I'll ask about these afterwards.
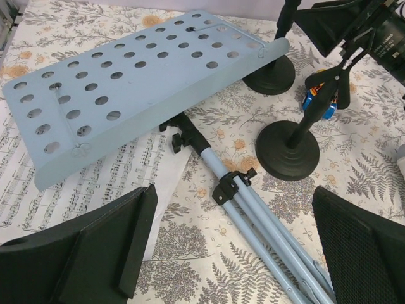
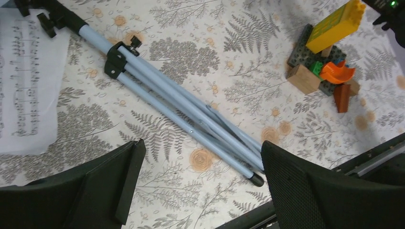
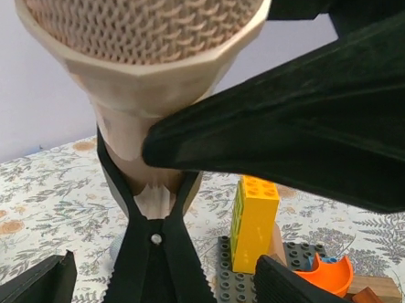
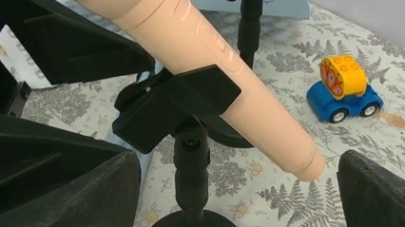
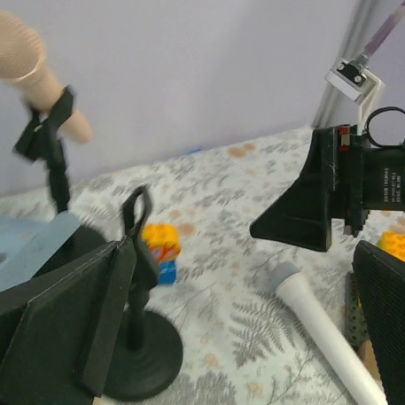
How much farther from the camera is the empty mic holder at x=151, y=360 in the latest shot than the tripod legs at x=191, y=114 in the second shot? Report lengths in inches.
3.5 inches.

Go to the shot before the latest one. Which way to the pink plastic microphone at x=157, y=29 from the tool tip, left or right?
Left.

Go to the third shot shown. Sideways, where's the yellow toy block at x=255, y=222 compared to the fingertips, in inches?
3.6 inches to the right.

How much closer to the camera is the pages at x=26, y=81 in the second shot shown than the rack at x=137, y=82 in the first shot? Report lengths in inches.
5.0 inches.

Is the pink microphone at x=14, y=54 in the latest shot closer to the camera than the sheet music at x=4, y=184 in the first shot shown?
Yes.

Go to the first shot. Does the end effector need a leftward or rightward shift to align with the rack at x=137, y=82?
Left.

